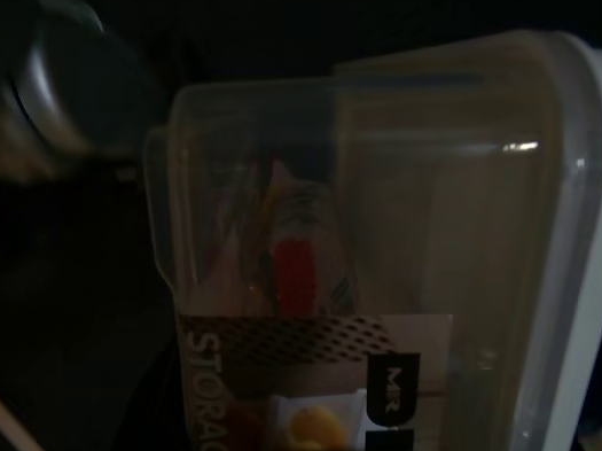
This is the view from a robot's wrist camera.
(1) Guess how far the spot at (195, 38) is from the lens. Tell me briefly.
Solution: Seen from the camera, the spot at (195, 38) lies at a depth of 54.3 centimeters.
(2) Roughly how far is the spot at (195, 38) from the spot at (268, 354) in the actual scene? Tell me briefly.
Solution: The spot at (268, 354) lies at a distance from the spot at (195, 38) of about 55.2 centimeters.
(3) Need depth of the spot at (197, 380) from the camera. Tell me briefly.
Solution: Looking through the camera, the spot at (197, 380) is about 6.4 centimeters away.
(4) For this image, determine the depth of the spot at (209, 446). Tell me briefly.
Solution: The spot at (209, 446) sits 6.6 centimeters from the camera.
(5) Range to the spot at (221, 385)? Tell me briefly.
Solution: The spot at (221, 385) has a depth from the camera of 6.4 centimeters.
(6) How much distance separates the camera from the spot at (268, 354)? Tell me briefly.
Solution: The distance from the camera to the spot at (268, 354) is 6.1 centimeters.
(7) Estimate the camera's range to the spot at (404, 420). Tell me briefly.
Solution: Relative to the camera, the spot at (404, 420) sits at a depth of 6.3 centimeters.
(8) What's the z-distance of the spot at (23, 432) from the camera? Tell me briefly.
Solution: The estimated depth of the spot at (23, 432) from the camera is 75.9 centimeters.
